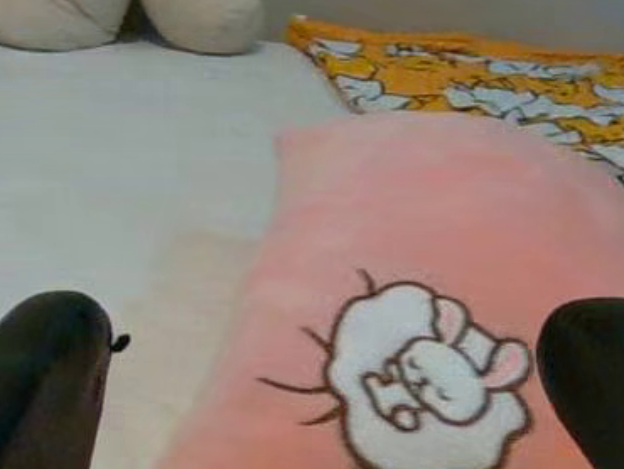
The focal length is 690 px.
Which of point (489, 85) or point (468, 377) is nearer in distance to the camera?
point (468, 377)

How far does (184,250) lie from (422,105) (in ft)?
1.676

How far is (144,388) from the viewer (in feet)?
1.252

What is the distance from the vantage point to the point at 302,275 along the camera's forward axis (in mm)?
279

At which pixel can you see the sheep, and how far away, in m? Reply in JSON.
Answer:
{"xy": [420, 388], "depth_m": 0.228}

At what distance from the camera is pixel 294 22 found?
1256 millimetres

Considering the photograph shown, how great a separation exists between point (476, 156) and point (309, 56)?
2.723 feet

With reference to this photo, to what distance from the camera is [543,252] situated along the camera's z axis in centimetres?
29.3

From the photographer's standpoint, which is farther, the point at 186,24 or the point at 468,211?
the point at 186,24

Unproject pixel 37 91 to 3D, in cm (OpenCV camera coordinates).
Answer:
(-33.5, -17.3, 83.1)

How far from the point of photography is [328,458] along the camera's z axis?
21.2cm

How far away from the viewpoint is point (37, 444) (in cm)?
6.9

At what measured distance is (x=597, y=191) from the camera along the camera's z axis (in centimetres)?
36.3

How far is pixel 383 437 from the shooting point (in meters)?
0.216

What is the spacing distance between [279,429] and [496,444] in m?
0.069

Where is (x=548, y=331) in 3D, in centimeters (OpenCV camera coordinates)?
(3.5, 1.5, 10.4)

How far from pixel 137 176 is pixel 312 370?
0.452m

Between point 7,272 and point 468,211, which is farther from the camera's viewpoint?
point 7,272
